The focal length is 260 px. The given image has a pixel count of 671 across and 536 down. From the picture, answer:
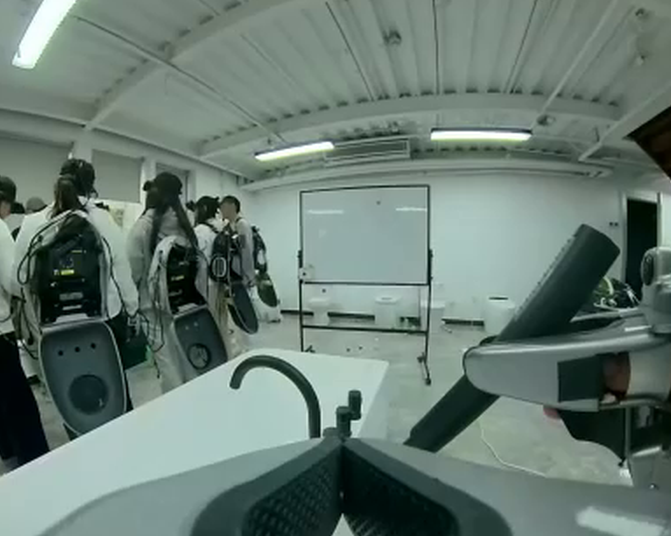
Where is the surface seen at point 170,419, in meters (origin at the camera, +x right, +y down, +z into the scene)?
(-0.537, 0.470, 0.682)

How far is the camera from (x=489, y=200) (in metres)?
3.702

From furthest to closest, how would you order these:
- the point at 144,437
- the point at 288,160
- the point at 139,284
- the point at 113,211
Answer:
the point at 288,160 → the point at 113,211 → the point at 139,284 → the point at 144,437

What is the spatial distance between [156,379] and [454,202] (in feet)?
14.542

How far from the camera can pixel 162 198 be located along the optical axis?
136.1 centimetres

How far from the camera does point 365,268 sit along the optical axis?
2.362 m

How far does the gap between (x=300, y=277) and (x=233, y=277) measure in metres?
0.654

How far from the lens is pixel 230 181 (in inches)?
177.81

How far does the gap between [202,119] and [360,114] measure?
1.889 m

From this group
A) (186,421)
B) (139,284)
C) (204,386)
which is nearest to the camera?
(186,421)

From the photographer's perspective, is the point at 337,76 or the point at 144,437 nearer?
the point at 144,437

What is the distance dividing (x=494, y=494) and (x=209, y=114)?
3.735 m

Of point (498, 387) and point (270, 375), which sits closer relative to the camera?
point (498, 387)

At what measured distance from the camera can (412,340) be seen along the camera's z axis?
3.073 meters

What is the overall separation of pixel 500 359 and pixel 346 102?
337.6cm

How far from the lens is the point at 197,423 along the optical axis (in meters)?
0.678

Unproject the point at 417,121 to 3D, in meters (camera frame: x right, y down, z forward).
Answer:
(1.043, -1.916, 3.227)

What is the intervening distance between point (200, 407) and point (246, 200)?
452.5cm

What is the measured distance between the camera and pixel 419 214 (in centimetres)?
225.2

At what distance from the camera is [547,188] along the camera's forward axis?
339.6cm

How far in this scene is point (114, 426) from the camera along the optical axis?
0.594 metres

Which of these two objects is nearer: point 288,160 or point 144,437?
point 144,437

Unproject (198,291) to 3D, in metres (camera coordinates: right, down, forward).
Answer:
(-0.811, 0.123, 1.473)
